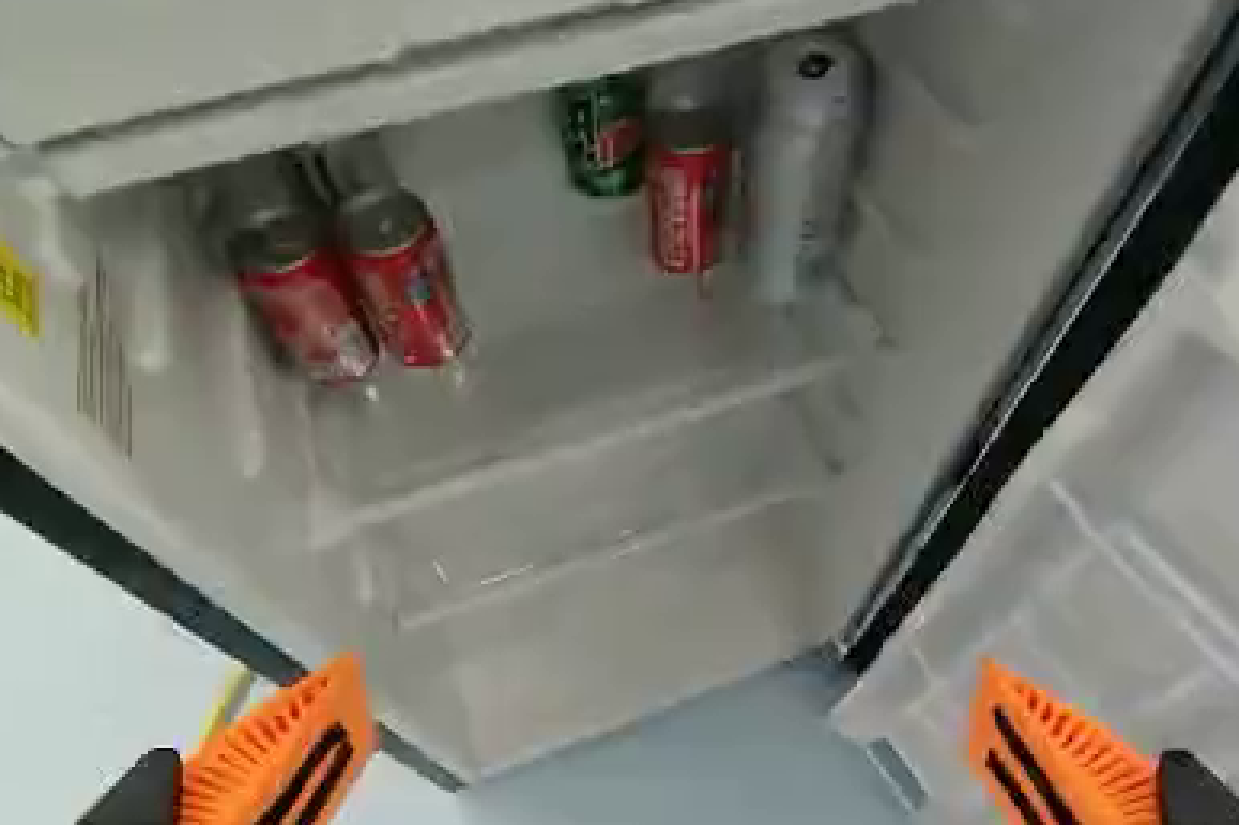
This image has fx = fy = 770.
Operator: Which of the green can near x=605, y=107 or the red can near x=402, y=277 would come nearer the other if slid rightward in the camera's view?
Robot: the red can
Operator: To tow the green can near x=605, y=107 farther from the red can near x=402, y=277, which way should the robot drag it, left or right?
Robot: right
